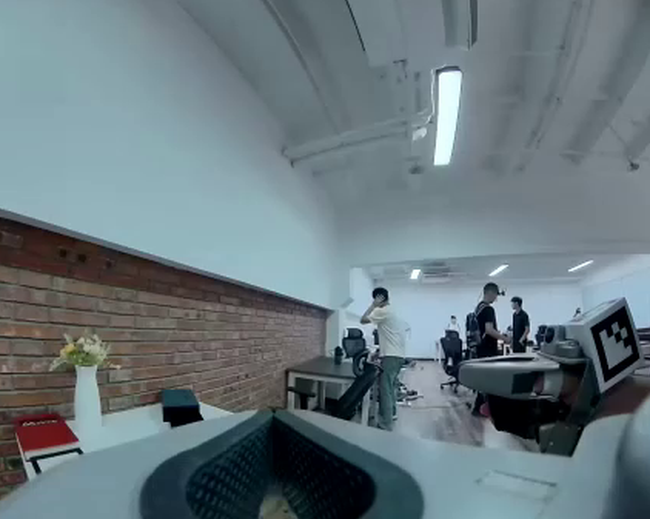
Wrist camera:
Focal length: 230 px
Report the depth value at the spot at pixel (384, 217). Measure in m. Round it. ~3.6 m.
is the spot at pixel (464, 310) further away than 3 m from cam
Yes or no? Yes.
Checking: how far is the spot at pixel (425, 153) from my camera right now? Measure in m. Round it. ~2.7 m.
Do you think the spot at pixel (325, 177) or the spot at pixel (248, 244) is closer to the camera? The spot at pixel (248, 244).
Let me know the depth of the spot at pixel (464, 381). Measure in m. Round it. ~0.2 m.
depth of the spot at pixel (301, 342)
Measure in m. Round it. ~2.5 m.
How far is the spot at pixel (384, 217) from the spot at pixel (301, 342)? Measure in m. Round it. ~2.2 m.
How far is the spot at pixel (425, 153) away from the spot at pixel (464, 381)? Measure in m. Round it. ~3.0 m.
